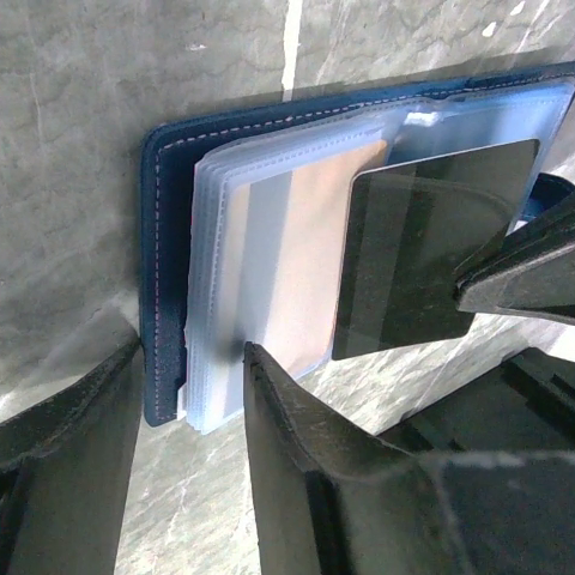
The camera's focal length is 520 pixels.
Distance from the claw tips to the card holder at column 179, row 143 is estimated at 6 centimeters.
